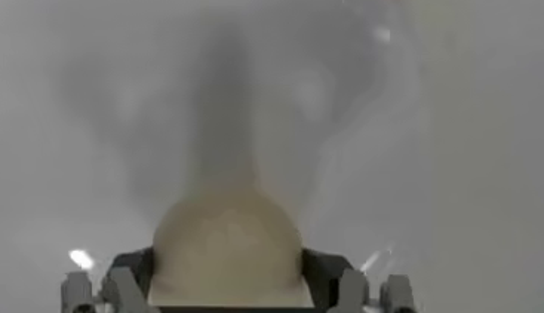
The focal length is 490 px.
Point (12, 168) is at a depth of 27.2 cm.
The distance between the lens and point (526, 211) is 35.5 cm.
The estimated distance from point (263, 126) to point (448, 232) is 14.1 cm.
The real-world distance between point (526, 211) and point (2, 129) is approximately 34.6 cm.
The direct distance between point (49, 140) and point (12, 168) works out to 2.8 cm.
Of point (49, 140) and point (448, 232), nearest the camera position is point (49, 140).
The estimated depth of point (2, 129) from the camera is 26.9 cm.
